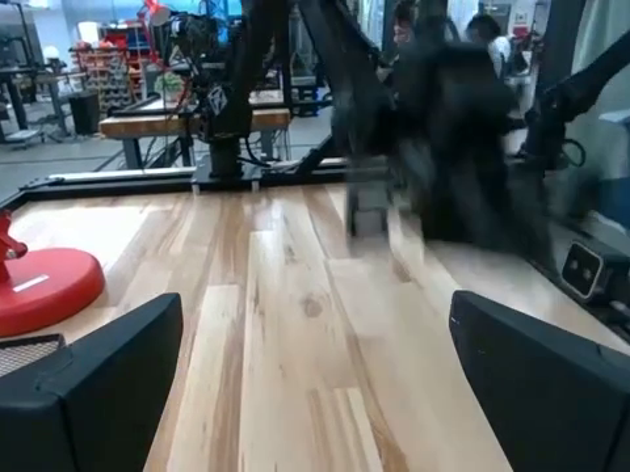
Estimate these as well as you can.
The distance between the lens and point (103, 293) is 17.9 inches.
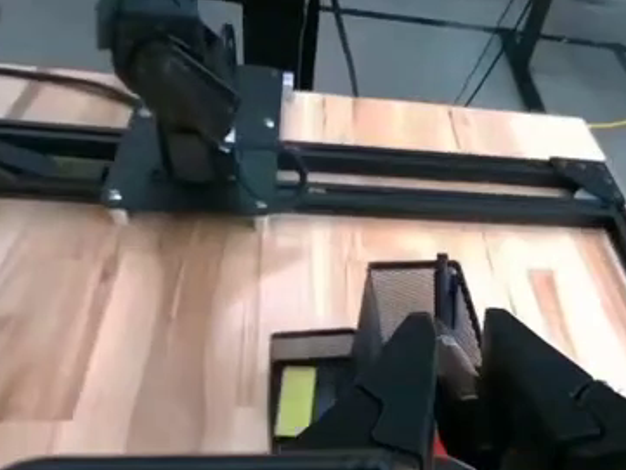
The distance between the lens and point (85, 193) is 18.0 inches.
